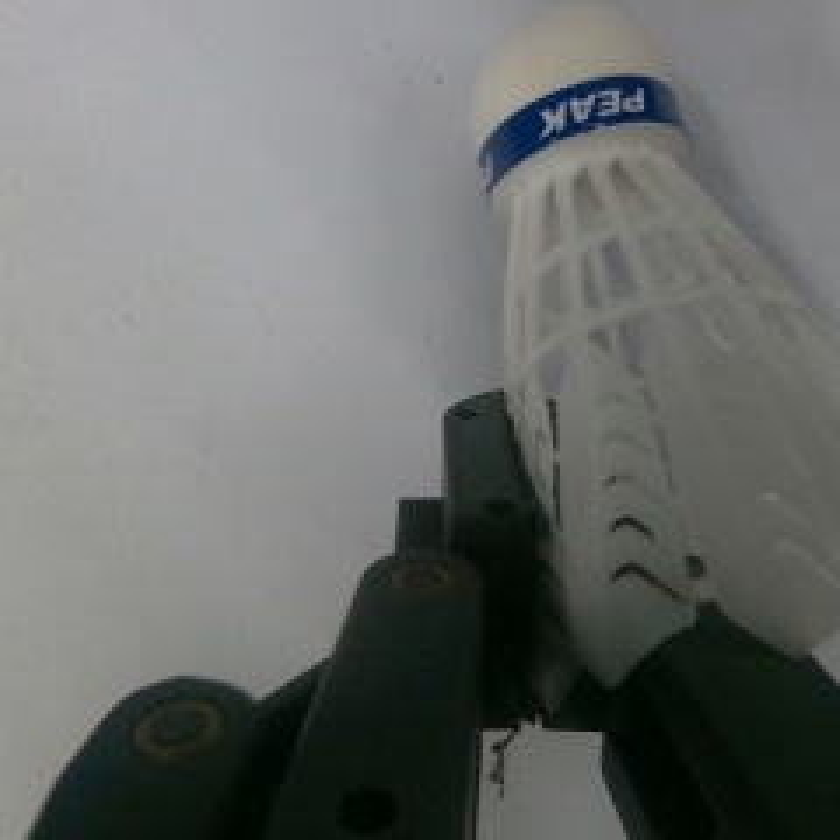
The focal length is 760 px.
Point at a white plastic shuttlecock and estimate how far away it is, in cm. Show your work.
Pixel: (740, 481)
Edges: (481, 156), (818, 642)
Apparent size = √((818 − 481)² + (642 − 156)²) = 591 px
True size ≈ 5.6 cm
Depth = focal length × true size / apparent size = 760 × 5.6 / 591 = 7.2 cm
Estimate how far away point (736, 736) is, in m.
0.055
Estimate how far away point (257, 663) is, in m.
0.135
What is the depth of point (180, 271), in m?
0.124
